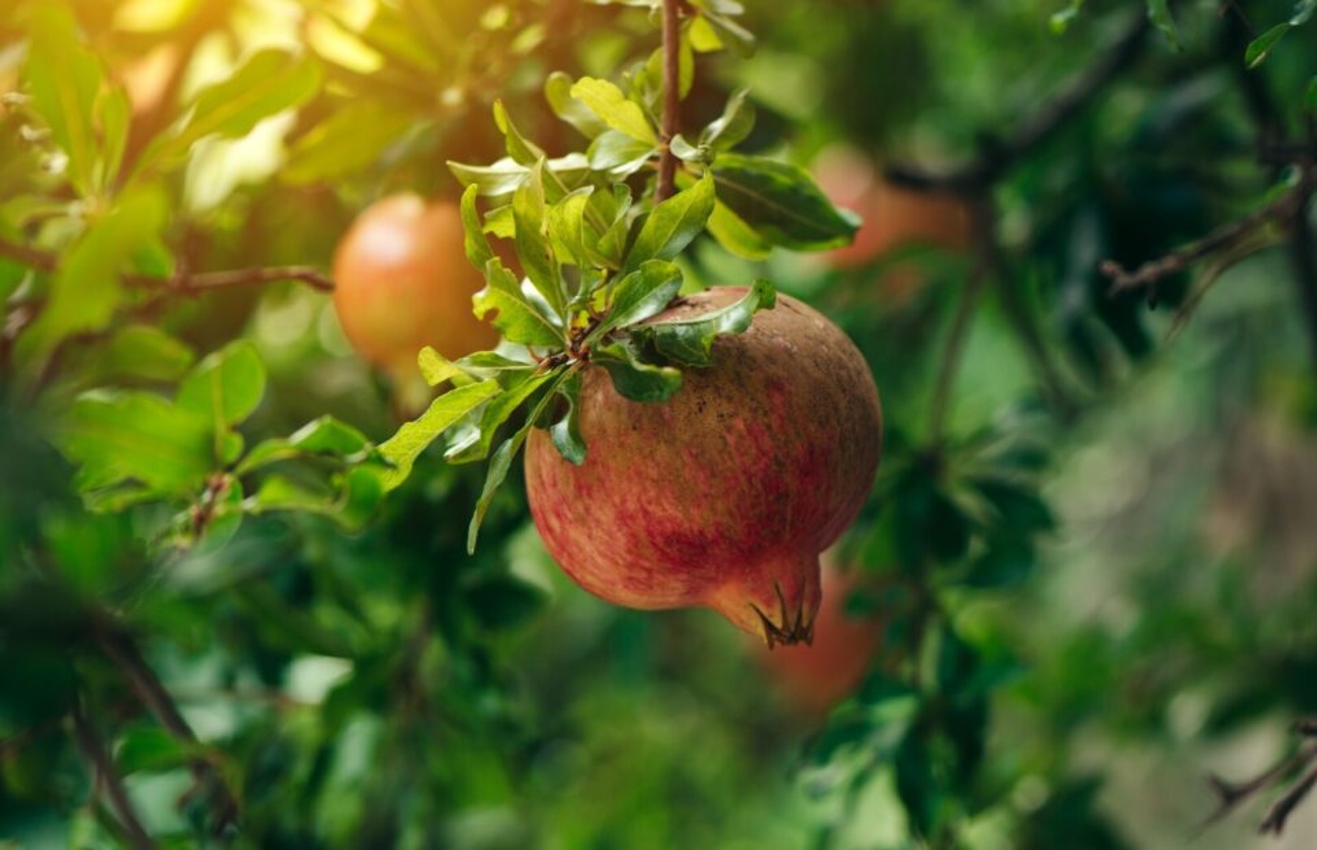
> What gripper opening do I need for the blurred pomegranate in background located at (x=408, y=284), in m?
0.068 meters.
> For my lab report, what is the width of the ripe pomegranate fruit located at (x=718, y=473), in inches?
4.1 inches.
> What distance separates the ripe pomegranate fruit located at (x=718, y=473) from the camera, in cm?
58.5 centimeters.
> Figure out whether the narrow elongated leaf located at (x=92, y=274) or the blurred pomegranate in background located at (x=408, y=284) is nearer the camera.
The narrow elongated leaf.
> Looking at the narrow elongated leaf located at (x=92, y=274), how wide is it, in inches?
0.8 inches.
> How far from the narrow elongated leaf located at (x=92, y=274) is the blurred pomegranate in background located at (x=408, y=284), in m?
0.216 meters.
